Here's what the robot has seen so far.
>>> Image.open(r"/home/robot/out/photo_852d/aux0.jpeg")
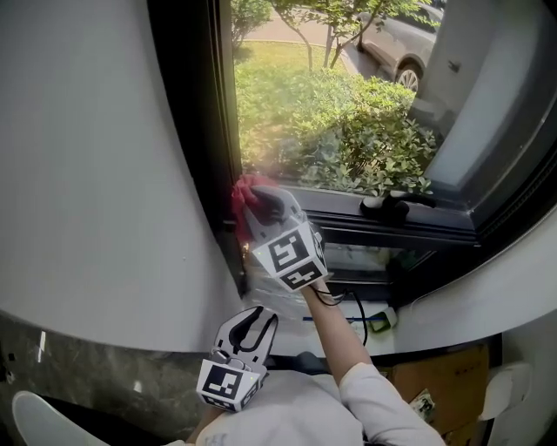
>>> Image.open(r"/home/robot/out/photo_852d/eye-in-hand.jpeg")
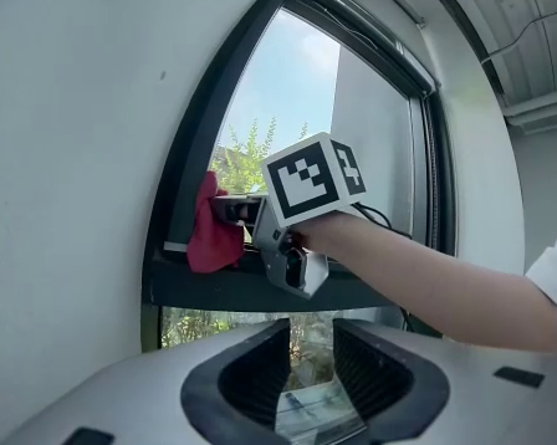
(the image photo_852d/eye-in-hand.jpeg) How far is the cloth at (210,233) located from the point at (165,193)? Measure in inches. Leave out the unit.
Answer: 3.0
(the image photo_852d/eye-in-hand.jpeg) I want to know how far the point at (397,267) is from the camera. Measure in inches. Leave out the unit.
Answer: 5.7
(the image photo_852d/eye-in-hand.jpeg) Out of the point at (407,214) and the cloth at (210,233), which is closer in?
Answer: cloth at (210,233)
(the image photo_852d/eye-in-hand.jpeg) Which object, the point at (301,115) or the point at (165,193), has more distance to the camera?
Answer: point at (301,115)
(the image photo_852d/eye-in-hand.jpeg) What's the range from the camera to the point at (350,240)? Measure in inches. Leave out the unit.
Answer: 6.5
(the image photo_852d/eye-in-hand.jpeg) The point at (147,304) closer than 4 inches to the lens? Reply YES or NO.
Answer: NO.
